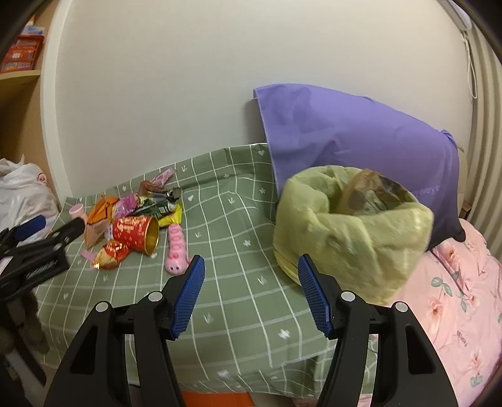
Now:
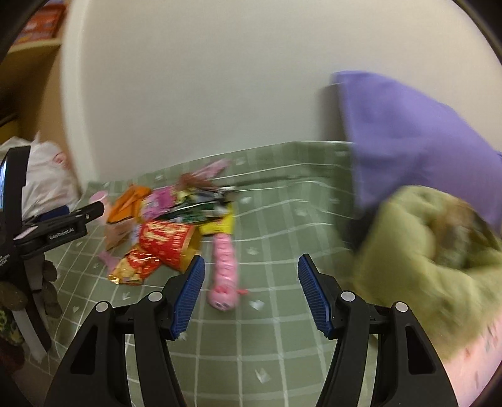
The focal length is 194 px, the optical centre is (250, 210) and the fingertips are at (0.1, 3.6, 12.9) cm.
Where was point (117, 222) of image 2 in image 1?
[94, 223]
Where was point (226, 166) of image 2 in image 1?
[174, 173]
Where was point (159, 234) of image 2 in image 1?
[127, 224]
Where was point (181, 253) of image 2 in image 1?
[144, 236]
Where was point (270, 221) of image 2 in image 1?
[208, 210]
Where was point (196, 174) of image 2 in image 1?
[152, 181]
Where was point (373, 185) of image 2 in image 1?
[287, 172]
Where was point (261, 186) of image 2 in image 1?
[202, 186]
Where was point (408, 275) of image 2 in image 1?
[299, 223]
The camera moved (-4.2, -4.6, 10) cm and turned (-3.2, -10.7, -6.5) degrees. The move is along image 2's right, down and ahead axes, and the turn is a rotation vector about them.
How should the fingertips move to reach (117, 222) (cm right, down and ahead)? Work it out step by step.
Same point in image 1: (94, 223)
Lens distortion: too large to triangulate
Depth by eye: about 26.9 cm
Right of the camera: about -22.5 cm
Down from the camera: about 2.0 cm
Offset = (right, down, depth) - fingertips = (-22.5, 2.0, 26.9) - (0.1, 3.6, 12.9) = (-22.6, -1.6, 14.0) cm
Would the fingertips close on that exact spot? no
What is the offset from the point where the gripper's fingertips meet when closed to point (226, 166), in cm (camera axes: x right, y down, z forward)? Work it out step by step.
Same point in image 1: (174, 173)
Lens distortion: small
Without the rotation = (174, 173) rotated by (3.2, 10.7, 6.5) degrees = (218, 158)
Parallax in x = 218 - 226 = -8 px, too small to triangulate
Depth by eye: about 35.7 cm
Right of the camera: about -4.6 cm
Down from the camera: about -8.4 cm
Offset = (right, down, depth) - fingertips = (-4.6, -8.4, 35.7) - (0.1, 3.6, 12.9) = (-4.7, -12.0, 22.8) cm
Would the fingertips close on that exact spot? no
